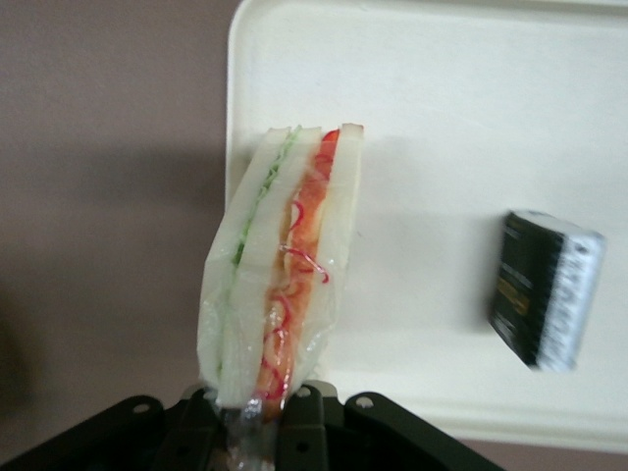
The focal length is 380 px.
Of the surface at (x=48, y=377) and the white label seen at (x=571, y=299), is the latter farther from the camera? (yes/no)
no
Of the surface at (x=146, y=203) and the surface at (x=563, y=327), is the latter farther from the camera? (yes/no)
no
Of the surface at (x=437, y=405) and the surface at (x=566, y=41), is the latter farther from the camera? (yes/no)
no
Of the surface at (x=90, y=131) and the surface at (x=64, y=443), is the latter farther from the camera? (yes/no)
no
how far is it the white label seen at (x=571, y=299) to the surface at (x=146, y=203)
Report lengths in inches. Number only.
9.5
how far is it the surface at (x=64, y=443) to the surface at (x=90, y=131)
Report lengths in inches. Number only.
7.6
